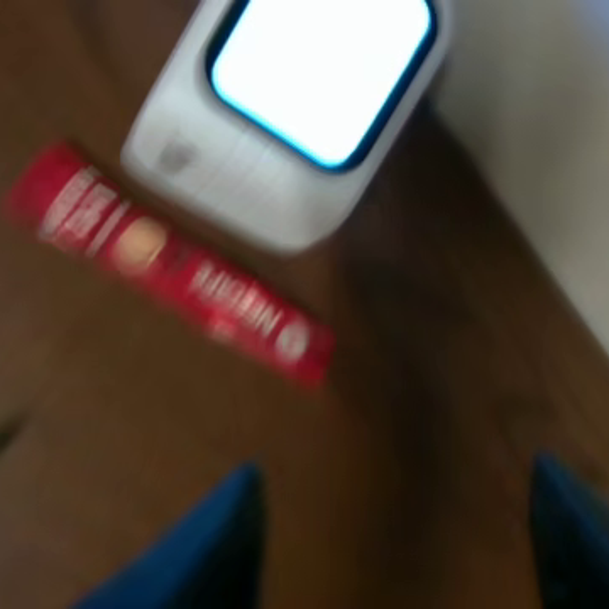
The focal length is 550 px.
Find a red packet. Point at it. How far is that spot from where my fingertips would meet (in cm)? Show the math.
Where the fingertips would meet: pixel (384, 503), depth ≈ 9.5 cm
Red packet: pixel (83, 219), depth ≈ 23.5 cm
Ahead = object depth − fingertip depth = 23.5 − 9.5 = 14.0 cm
Right of the fingertips ≈ -13.0 cm
Down from the fingertips ≈ -7.1 cm
Total distance = √(ahead² + right² + down²) = √(14.0² + (-13.0)² + (-7.1)²) = 20.4 cm
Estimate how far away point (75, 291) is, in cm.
23.3
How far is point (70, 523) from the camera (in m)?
0.231
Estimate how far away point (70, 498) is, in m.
0.232
